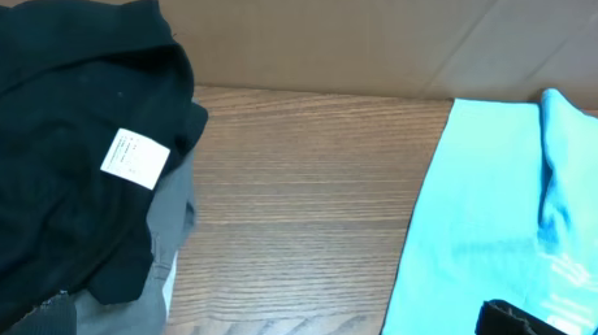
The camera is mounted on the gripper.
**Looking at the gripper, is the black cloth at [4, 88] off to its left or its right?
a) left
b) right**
a

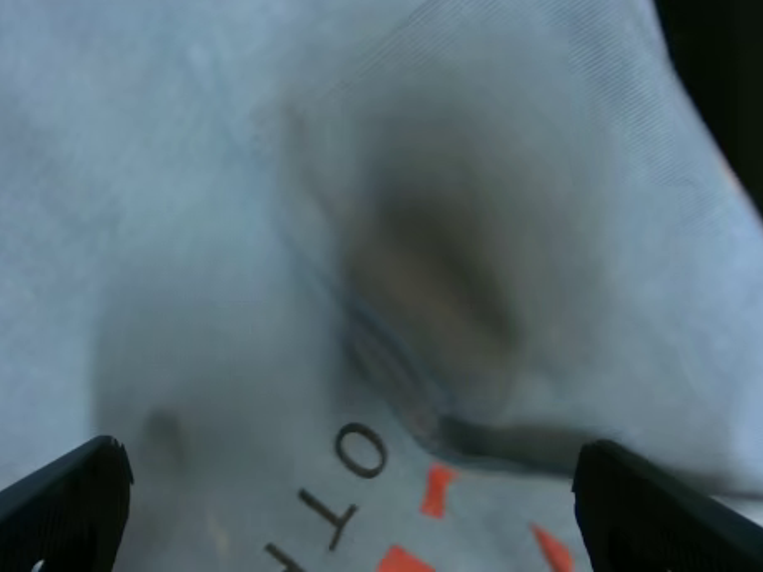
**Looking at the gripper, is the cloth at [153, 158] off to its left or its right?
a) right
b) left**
b

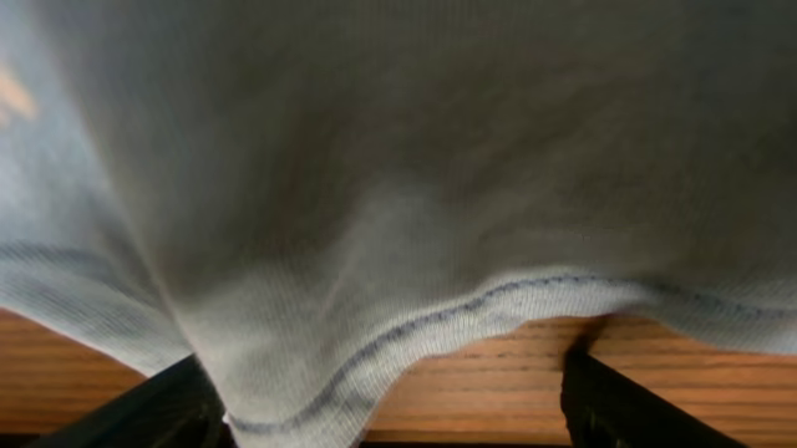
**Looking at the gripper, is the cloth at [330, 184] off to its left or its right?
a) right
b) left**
b

